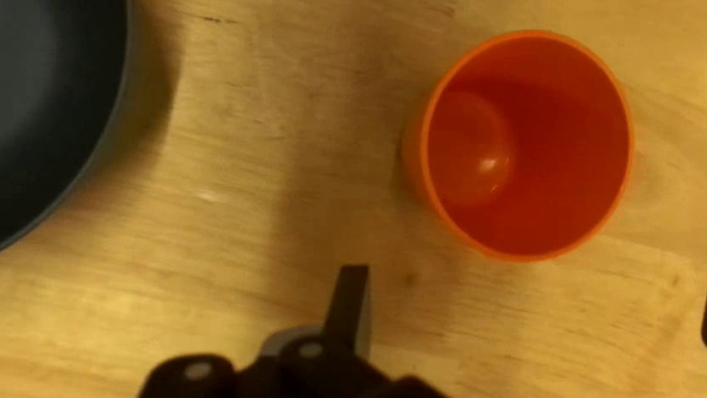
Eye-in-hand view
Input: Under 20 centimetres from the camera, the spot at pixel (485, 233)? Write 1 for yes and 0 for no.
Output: 0
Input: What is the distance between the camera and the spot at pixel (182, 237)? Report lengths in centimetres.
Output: 28 centimetres
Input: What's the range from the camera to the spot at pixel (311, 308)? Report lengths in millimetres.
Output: 291 millimetres
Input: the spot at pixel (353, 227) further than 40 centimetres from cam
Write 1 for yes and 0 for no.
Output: 0
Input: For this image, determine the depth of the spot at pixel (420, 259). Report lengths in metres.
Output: 0.30 metres
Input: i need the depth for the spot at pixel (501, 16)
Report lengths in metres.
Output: 0.29 metres
